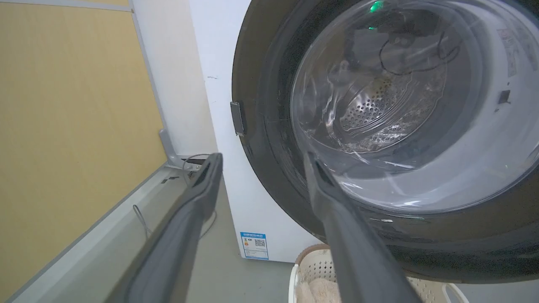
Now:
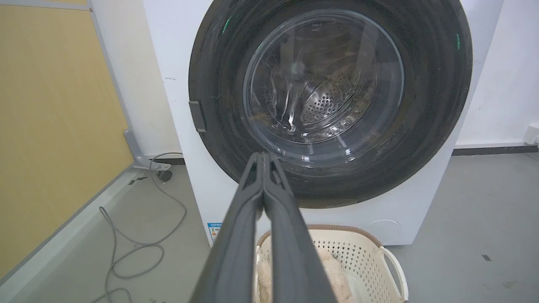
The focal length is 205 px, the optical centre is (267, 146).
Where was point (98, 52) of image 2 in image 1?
[138, 54]
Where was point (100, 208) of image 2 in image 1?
[133, 206]
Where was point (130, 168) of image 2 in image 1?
[163, 167]
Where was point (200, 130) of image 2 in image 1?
[239, 134]
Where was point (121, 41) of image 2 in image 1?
[160, 44]
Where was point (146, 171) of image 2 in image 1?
[179, 171]
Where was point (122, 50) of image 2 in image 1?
[160, 52]
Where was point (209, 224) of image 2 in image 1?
[241, 234]
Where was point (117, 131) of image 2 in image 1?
[153, 131]
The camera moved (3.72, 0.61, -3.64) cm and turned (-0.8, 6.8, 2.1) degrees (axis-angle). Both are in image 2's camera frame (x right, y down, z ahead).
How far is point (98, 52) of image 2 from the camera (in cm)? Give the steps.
Same point in image 1: (138, 54)
Lens distortion: too large to triangulate
Depth ≈ 82.9 cm
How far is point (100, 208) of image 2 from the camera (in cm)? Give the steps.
Same point in image 1: (133, 206)
Lens distortion: small
Corrected for the turn = (133, 206) rotated by (0.8, -6.8, -2.1) degrees = (98, 214)
Parallax in y = 214 − 208 = 6 px, too small to triangulate
Depth ≈ 85.3 cm
